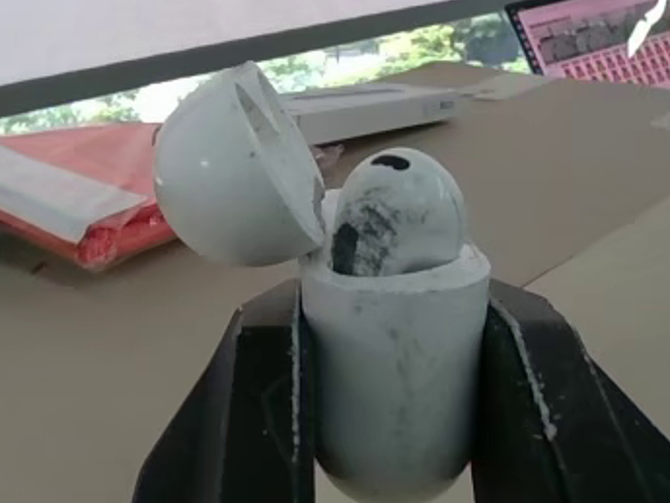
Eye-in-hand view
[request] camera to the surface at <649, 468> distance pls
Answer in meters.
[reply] 0.063 meters
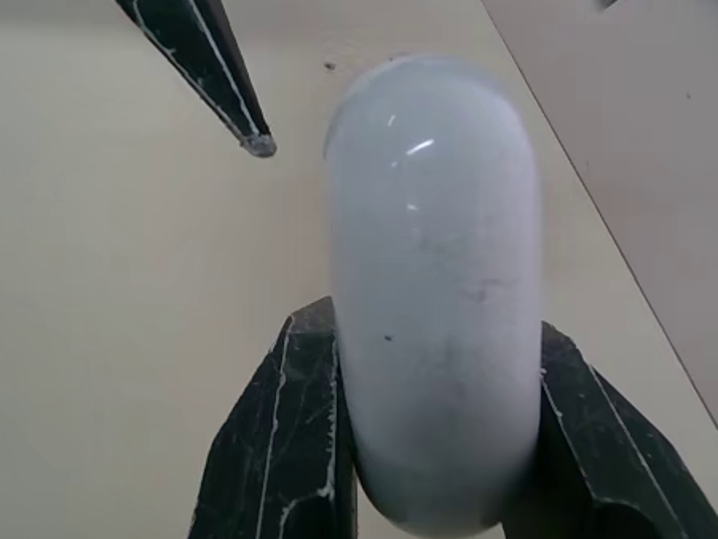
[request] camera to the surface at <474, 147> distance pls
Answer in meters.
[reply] 0.061 meters
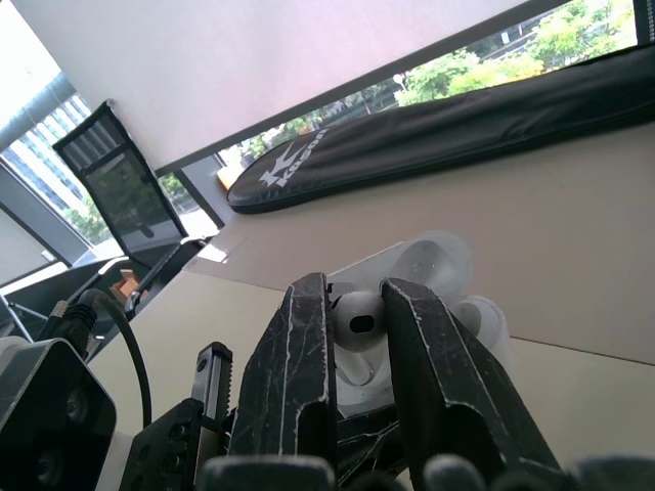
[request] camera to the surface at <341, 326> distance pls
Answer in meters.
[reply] 0.094 meters
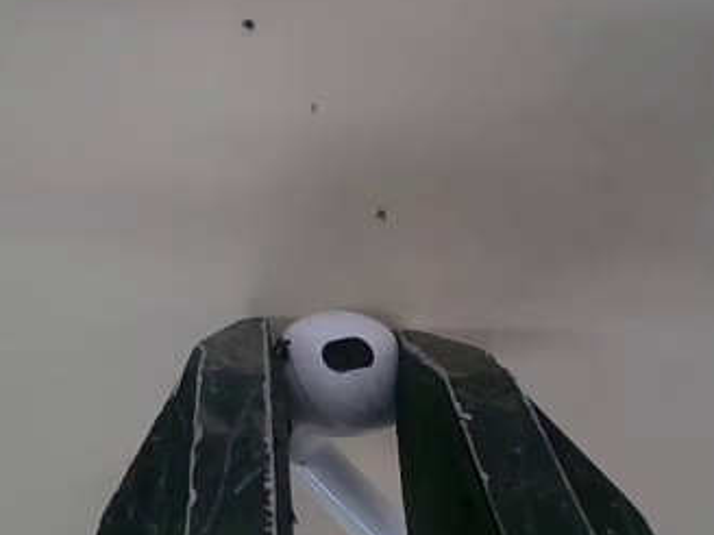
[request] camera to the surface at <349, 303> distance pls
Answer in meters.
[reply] 0.107 meters
